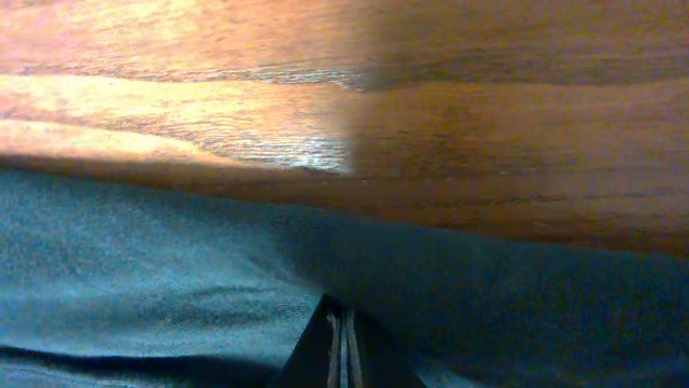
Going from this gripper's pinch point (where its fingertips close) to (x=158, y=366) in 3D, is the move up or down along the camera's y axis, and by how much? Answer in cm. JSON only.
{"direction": "down", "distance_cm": 2.9}

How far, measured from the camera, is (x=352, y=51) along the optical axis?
80 mm

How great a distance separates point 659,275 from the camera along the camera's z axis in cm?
7.5

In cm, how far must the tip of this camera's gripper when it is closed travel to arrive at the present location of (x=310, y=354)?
3.1

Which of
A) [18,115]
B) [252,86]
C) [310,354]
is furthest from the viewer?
[18,115]

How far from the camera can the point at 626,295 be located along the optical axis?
7.8cm

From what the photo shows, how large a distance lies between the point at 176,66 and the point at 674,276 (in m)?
0.128

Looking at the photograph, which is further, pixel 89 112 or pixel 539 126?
pixel 89 112

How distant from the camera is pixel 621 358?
82 millimetres

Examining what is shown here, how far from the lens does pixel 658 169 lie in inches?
2.81

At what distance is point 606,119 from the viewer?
0.233 ft

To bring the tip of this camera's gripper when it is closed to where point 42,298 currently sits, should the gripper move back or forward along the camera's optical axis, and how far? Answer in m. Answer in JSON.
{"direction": "forward", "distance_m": 0.030}

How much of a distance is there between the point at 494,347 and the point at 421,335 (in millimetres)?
19

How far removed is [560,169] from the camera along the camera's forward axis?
76mm

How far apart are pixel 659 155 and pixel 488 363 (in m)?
0.063

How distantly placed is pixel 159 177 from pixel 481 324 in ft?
0.324

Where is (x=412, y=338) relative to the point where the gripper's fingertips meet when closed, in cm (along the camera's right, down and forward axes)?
(1.9, 0.5, -0.1)

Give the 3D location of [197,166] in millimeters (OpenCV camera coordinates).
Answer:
(-41, -7, 99)

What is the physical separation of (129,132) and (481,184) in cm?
9.8

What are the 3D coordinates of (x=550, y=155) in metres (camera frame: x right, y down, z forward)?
(0.046, -0.008, 0.076)

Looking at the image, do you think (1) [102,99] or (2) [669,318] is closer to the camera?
(2) [669,318]

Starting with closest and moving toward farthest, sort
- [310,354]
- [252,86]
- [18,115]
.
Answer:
[310,354] → [252,86] → [18,115]

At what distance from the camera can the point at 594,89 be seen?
0.070 metres

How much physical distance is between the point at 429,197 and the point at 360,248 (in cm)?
2.2

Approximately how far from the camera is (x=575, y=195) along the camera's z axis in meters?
0.077

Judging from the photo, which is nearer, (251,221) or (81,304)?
(251,221)

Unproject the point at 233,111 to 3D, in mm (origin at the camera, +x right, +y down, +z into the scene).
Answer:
(-28, -21, 92)
